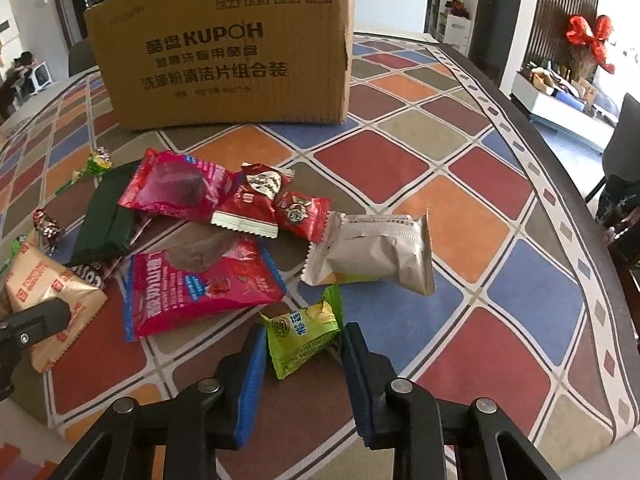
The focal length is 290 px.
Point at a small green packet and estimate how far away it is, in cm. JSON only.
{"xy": [300, 333], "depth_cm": 11.6}
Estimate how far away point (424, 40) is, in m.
0.48
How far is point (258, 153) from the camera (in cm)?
21.1
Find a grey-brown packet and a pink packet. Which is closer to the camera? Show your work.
Grey-brown packet: pixel (361, 248), depth ≈ 12.9 cm
Pink packet: pixel (183, 187), depth ≈ 15.4 cm
Comparison: 12.9 < 15.4
Answer: grey-brown packet
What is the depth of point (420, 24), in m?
1.00
